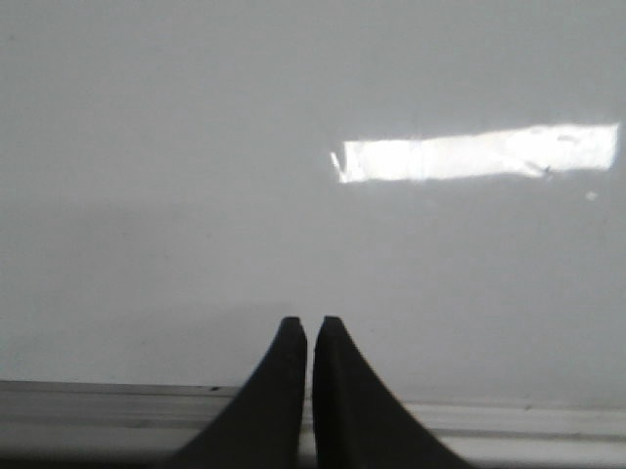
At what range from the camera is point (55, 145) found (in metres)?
0.16

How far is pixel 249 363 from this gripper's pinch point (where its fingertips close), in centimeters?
3.8

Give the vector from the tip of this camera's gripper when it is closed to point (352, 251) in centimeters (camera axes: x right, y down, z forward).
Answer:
(1.3, -2.1, 4.0)

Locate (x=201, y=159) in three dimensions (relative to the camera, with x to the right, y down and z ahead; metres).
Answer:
(-0.038, -0.019, 0.163)

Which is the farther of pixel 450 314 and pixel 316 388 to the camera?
pixel 450 314

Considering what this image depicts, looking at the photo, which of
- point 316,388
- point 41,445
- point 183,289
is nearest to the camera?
point 316,388

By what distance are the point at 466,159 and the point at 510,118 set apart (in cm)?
2.0

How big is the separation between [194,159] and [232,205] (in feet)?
0.07

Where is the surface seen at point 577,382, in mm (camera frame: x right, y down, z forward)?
(78, 49, 143)

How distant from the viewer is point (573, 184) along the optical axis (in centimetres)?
15.6

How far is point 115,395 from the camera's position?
140 millimetres

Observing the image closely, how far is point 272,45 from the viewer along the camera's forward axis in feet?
0.54

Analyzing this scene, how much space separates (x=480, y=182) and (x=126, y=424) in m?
0.13

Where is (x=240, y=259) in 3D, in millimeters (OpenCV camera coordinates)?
(-24, 14, 156)

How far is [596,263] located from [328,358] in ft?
0.34

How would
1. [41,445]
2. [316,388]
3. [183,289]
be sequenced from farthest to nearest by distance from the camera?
[183,289] → [41,445] → [316,388]

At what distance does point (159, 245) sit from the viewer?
0.515ft

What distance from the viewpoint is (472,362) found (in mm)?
143

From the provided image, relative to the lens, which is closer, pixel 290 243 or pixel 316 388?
pixel 316 388

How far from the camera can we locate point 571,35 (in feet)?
0.55

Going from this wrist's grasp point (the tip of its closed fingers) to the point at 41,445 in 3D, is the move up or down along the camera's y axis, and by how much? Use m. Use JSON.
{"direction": "down", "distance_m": 0.028}

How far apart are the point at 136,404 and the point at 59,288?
1.80 inches

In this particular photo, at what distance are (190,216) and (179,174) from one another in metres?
0.01

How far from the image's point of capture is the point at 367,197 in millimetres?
161

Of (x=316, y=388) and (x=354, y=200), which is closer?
(x=316, y=388)

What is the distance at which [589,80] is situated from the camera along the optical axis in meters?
0.17

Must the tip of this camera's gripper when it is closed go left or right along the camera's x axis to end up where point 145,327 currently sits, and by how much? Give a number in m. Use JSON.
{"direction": "left", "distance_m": 0.052}
